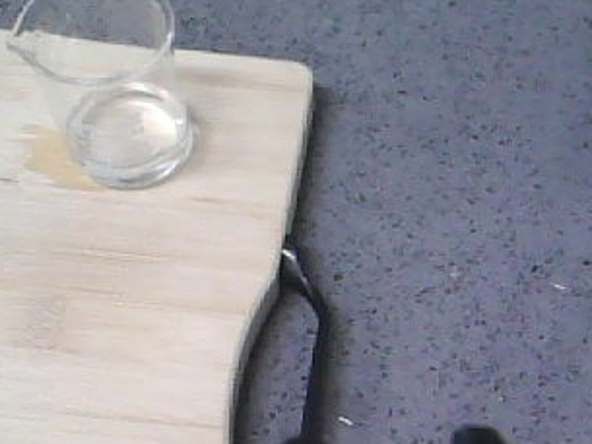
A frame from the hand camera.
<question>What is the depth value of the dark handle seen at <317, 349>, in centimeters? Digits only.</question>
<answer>32</answer>
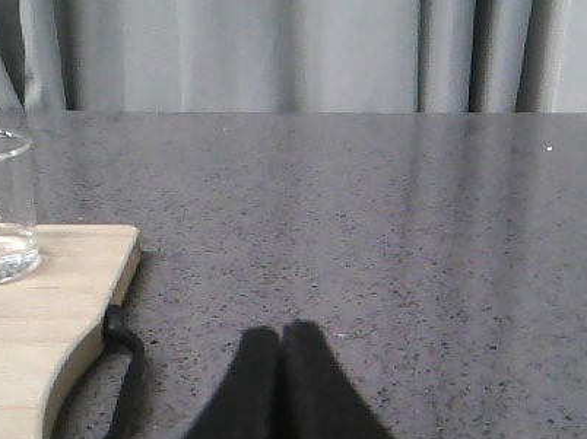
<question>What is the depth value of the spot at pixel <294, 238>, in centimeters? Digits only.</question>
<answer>42</answer>
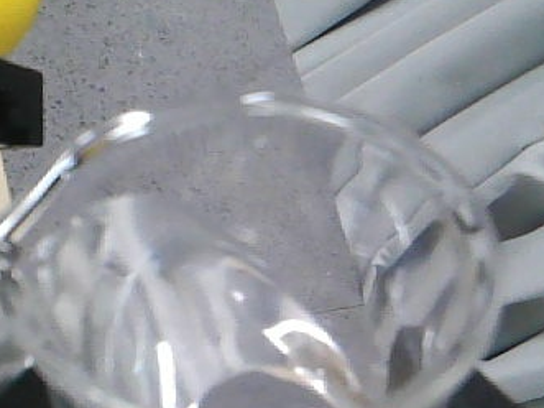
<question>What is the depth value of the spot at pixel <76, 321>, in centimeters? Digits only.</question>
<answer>10</answer>
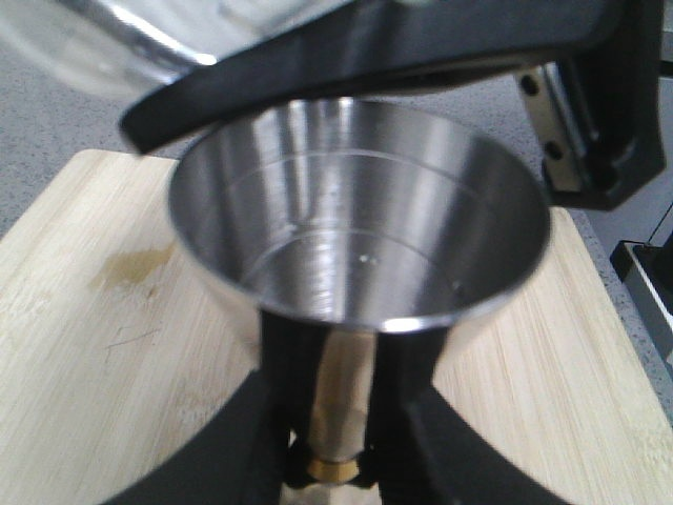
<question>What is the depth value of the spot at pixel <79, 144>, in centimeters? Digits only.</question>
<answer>33</answer>
